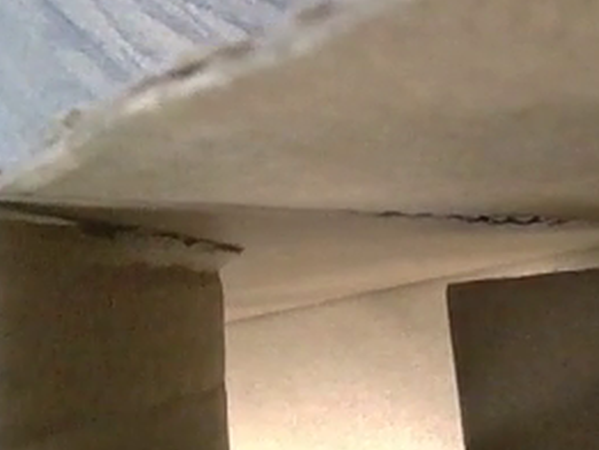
the point at (333, 299) depth estimate (m) = 0.18
depth of the point at (134, 63) (m) = 0.27
depth to the point at (251, 393) (m) = 0.21
the point at (558, 304) distance from lens (m) = 0.10
distance camera to the point at (423, 288) (m) = 0.16
range to the point at (120, 324) (m) = 0.07
3D dist the point at (251, 393) to the point at (558, 304) (m) = 0.12
